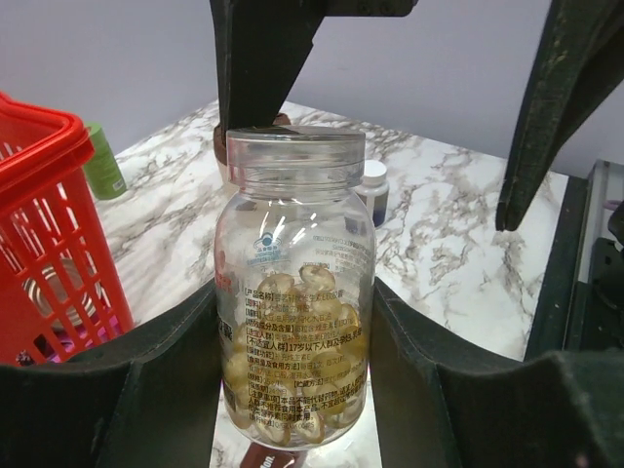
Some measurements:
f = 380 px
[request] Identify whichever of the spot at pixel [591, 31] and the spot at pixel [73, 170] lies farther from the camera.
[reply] the spot at pixel [73, 170]
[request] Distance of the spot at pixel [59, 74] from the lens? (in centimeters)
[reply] approx. 56.2 cm
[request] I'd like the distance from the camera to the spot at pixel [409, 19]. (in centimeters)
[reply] approx. 64.5 cm
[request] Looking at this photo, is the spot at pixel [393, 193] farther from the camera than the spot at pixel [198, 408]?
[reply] yes
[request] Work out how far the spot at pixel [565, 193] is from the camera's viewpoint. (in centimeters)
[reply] approx. 58.6 cm
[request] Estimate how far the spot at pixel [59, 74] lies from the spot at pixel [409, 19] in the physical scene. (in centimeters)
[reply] approx. 56.3 cm
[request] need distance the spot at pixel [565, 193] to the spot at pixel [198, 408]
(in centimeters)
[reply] approx. 65.0 cm
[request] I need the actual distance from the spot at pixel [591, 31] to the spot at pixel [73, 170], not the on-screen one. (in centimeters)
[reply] approx. 28.4 cm
